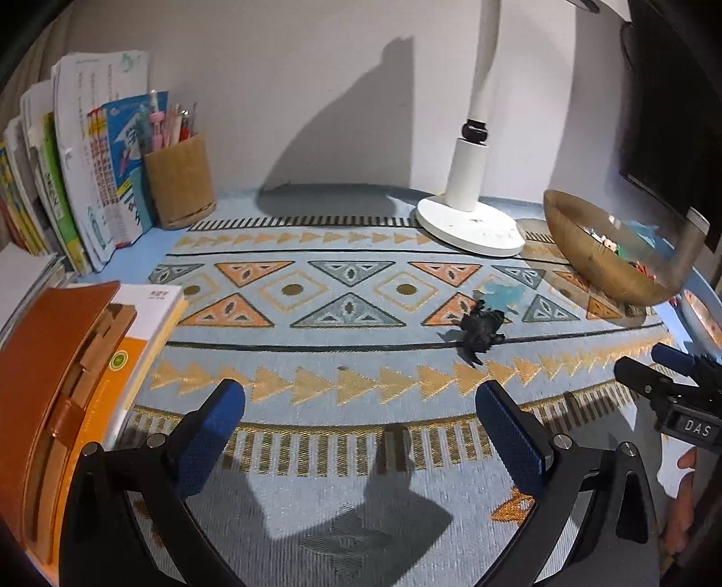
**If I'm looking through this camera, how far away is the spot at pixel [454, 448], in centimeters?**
13.8 centimeters.

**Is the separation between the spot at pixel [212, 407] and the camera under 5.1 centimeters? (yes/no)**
No.

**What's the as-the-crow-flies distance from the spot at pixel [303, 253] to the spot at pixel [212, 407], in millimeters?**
218 millimeters.

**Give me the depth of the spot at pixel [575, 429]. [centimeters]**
13.8 centimeters.

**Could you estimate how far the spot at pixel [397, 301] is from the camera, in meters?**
0.232 meters.

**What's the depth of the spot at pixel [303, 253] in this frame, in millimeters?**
280 millimeters.

